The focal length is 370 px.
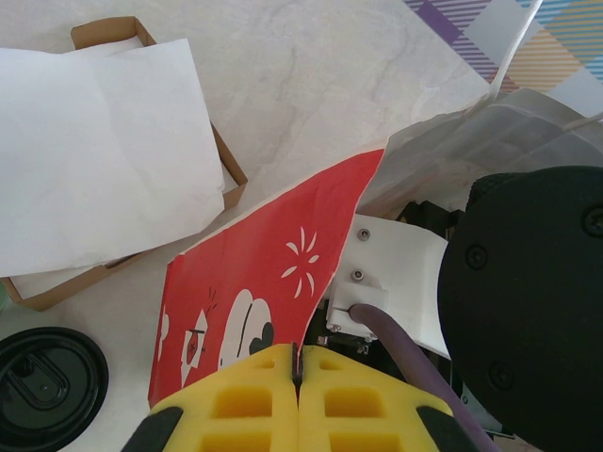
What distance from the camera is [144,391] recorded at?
0.32m

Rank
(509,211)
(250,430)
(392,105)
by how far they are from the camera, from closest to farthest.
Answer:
(250,430)
(509,211)
(392,105)

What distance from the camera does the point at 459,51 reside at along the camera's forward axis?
0.67 meters

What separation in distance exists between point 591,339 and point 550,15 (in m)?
0.68

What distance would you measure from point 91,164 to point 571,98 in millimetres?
718

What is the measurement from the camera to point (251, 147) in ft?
1.40

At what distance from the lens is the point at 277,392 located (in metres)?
0.07

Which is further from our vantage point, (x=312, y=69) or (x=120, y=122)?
(x=312, y=69)

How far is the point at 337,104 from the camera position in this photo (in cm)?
48.7

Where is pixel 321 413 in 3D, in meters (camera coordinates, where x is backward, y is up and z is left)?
(-0.062, -0.031, -0.004)

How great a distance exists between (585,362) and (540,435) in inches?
0.75

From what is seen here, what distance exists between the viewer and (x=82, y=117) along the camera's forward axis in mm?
330

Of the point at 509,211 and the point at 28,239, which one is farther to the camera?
the point at 28,239

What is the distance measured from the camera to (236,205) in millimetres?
399

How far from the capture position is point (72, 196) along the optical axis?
0.31m

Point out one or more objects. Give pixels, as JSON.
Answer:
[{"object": "paper bag", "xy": [255, 282]}]

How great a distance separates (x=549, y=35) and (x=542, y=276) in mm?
678

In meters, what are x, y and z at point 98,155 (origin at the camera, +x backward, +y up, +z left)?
(-0.325, 0.063, 0.175)
